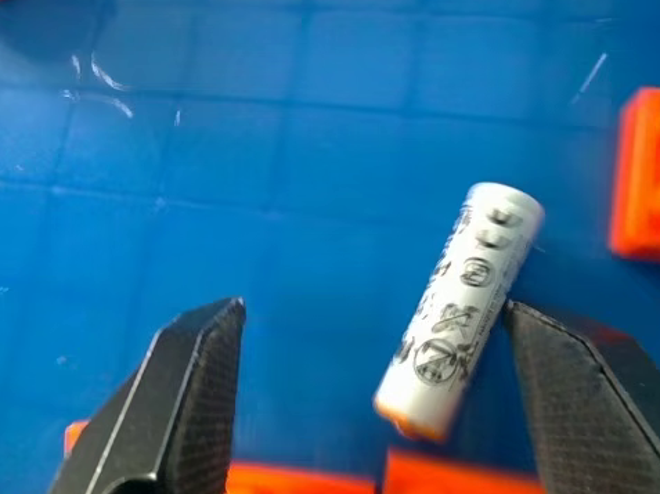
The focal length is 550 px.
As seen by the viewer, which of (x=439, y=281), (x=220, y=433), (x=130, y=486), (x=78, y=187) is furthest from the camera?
(x=78, y=187)

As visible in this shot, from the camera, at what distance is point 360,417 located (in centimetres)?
11.4

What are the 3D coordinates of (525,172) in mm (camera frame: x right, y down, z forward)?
(44, -17, 128)

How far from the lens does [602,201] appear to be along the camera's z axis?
123mm

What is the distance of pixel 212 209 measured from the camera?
0.14 meters

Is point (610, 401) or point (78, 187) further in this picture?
point (78, 187)

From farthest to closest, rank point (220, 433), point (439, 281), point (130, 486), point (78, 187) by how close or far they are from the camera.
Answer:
1. point (78, 187)
2. point (439, 281)
3. point (220, 433)
4. point (130, 486)

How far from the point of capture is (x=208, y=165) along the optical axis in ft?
0.47

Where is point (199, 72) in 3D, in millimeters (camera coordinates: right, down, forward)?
(-36, -48, 152)

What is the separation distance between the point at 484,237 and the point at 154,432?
0.07 m

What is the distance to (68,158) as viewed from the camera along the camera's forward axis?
0.15m

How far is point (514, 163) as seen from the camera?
0.13 metres

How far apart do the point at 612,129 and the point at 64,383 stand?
0.14m

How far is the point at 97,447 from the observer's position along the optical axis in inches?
2.36

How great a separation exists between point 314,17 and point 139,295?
3.45 inches

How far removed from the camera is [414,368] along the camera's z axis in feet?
0.34

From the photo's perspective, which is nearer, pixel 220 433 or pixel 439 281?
pixel 220 433

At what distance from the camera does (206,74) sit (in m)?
0.15

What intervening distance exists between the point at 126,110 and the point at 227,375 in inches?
3.91

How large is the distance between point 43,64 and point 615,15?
0.16 m

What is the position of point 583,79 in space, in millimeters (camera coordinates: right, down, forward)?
(59, -39, 133)

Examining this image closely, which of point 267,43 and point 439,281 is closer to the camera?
point 439,281
